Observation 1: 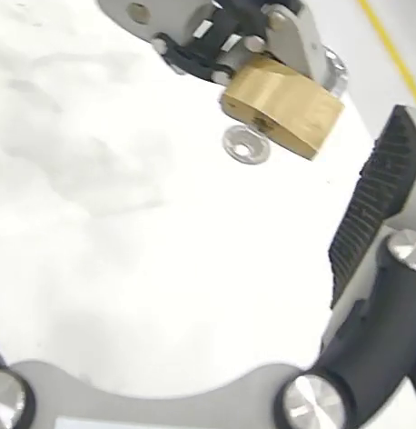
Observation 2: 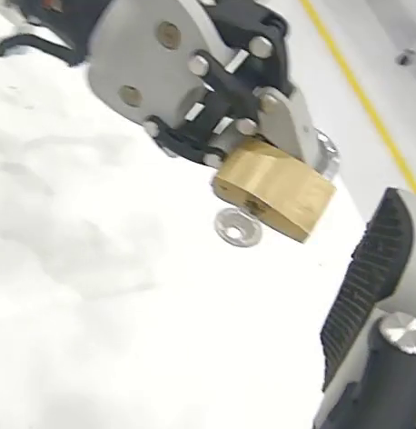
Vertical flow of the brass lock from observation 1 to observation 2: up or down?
down

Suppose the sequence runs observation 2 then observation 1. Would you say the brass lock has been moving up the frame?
yes

